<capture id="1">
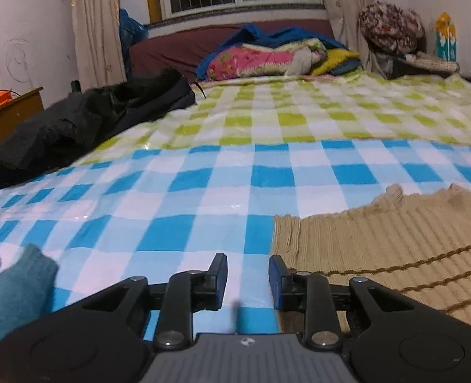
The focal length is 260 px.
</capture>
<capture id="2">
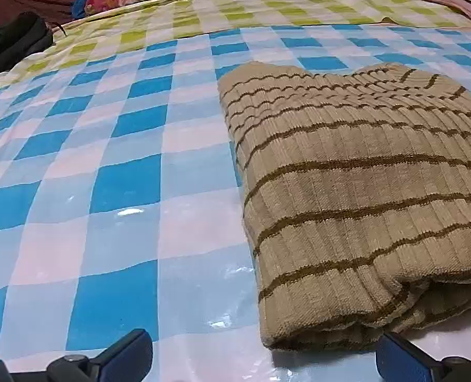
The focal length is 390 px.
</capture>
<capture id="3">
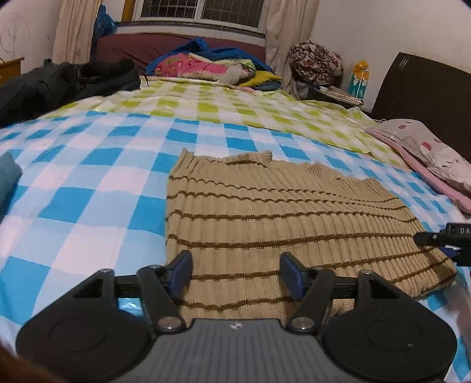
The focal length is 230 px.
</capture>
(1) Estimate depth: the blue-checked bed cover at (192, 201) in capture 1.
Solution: roughly 31.1 cm
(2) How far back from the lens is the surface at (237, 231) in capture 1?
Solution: roughly 25.7 cm
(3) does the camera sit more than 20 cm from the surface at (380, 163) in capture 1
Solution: yes
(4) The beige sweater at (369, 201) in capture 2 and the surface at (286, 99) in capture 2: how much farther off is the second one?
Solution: roughly 8.6 cm
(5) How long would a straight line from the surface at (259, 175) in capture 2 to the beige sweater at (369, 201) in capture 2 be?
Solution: roughly 5.8 cm
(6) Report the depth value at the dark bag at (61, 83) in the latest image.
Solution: roughly 45.8 cm
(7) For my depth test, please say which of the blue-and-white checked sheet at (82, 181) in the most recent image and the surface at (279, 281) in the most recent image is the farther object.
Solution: the blue-and-white checked sheet at (82, 181) in the most recent image
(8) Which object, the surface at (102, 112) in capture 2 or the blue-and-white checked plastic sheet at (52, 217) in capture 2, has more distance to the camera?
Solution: the surface at (102, 112) in capture 2
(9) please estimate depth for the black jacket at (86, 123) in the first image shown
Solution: roughly 52.9 cm
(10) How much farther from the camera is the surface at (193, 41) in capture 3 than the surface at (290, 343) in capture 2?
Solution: 135.4 cm
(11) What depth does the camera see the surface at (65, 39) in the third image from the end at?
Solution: roughly 158.0 cm
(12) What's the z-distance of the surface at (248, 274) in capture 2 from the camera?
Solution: roughly 21.3 cm
